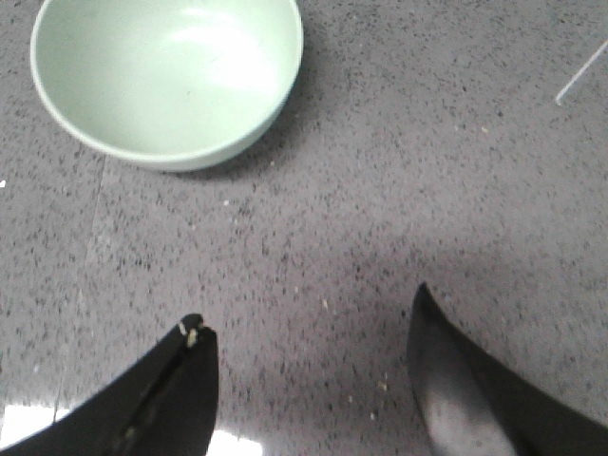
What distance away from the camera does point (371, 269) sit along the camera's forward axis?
25.2cm

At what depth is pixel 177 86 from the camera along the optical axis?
0.29 m

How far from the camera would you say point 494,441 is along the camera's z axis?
6.4cm

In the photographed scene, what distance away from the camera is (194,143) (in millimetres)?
274

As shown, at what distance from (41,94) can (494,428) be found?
0.753ft

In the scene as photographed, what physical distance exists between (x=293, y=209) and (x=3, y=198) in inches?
6.36

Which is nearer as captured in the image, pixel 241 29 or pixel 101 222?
pixel 101 222

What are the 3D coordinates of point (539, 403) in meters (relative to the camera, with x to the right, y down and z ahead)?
(0.036, 0.029, 0.073)

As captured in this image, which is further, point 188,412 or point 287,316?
point 287,316

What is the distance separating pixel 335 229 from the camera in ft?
0.85

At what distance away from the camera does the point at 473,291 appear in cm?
25.0

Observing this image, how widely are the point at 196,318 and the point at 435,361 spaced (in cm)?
5.4

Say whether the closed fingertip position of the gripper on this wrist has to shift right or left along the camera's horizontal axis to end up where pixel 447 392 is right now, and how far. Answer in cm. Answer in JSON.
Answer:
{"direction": "right", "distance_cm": 2.4}

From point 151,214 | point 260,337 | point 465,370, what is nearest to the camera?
point 465,370

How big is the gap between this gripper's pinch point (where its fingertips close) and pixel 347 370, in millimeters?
128

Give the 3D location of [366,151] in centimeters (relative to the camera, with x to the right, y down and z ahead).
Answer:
(3.5, -3.9, 27.5)

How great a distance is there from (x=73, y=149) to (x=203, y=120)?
7.6cm

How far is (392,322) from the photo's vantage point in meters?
0.24

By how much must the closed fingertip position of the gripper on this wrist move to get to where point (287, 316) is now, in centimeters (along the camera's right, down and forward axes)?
(-1.1, 2.0, 12.6)

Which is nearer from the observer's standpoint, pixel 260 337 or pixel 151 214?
pixel 260 337

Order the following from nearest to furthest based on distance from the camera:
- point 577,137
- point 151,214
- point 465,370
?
point 465,370
point 151,214
point 577,137

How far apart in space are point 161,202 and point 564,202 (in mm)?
229

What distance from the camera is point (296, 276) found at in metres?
0.25

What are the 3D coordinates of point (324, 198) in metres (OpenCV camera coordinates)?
(0.010, -0.011, 0.265)

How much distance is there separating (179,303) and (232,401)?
0.186 feet

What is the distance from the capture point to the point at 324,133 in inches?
10.98

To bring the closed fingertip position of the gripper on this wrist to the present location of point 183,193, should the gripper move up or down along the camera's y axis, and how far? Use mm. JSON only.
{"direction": "up", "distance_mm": 46}
